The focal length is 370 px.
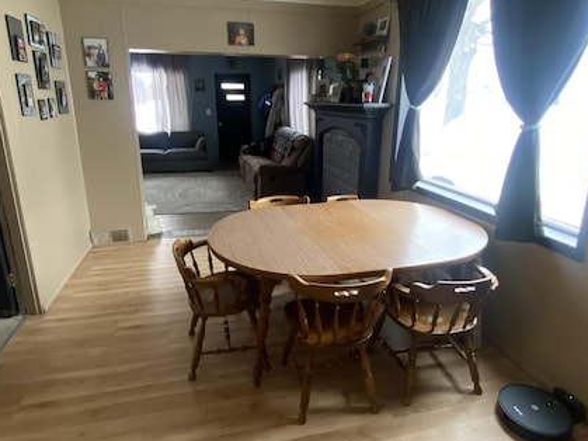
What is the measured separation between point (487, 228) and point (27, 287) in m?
3.17

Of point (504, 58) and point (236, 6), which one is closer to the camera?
point (504, 58)

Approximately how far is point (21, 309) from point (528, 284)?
3.36 metres

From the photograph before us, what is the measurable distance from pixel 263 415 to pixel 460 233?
1.44m

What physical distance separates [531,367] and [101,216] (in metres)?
3.89

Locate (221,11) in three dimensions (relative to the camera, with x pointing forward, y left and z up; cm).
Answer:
(357, 74, 211)

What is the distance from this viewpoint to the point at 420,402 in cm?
195

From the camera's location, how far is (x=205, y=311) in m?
1.99

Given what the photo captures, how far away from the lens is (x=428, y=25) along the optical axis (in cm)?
270

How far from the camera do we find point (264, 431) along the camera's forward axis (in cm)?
177

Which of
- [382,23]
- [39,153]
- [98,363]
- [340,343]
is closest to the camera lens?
[340,343]

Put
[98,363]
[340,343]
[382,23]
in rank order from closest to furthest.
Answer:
[340,343] < [98,363] < [382,23]

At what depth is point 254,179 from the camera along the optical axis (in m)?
5.46

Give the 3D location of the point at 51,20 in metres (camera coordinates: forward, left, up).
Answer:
(3.03, 2.10, 1.73)

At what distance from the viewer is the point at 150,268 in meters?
3.38

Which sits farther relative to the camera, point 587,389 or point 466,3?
point 466,3

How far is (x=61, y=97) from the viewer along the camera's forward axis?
3.18 m

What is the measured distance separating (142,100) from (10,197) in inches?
231

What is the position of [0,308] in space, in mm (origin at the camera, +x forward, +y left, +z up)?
(2628, 2113, -623)

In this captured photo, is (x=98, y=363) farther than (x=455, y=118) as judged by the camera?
No

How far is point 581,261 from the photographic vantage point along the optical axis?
1804mm

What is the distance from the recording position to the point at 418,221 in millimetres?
2333

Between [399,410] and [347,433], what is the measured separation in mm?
307
